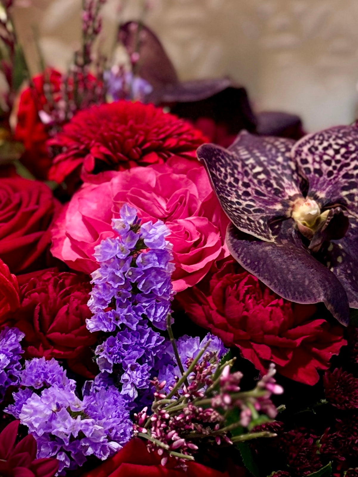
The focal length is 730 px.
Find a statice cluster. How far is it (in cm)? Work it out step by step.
Pixel: (131, 300)
Endpoints: (127, 396), (135, 210)
Size in pixels = sqrt((135 - 127)^2 + (396 - 210)^2) = 186 px
Real size ≈ 6.9 cm
Distance from the camera = focal length * real size / size in pixels = 730 * 6.9 / 186 = 27.1 cm
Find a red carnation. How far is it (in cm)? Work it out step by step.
Pixel: (263, 324)
Endpoints: (193, 287), (329, 360)
Size in pixels = sqrt((329 - 193)^2 + (360 - 287)^2) = 154 px
Real size ≈ 6.0 cm
Distance from the camera = focal length * real size / size in pixels = 730 * 6.0 / 154 = 28.4 cm
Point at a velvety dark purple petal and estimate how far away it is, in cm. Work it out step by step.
Pixel: (290, 271)
Endpoints: (226, 234), (348, 306)
Size in pixels = sqrt((348 - 226)^2 + (306 - 234)^2) = 142 px
Real size ≈ 5.6 cm
Distance from the camera = focal length * real size / size in pixels = 730 * 5.6 / 142 = 28.8 cm
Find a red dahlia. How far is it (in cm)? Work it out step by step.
Pixel: (122, 139)
Endpoints: (51, 145), (200, 132)
Size in pixels = sqrt((200 - 51)^2 + (145 - 132)^2) = 150 px
Real size ≈ 6.9 cm
Distance from the camera = focal length * real size / size in pixels = 730 * 6.9 / 150 = 33.6 cm
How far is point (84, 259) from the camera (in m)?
0.291
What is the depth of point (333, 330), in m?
0.292
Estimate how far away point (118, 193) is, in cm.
30.8
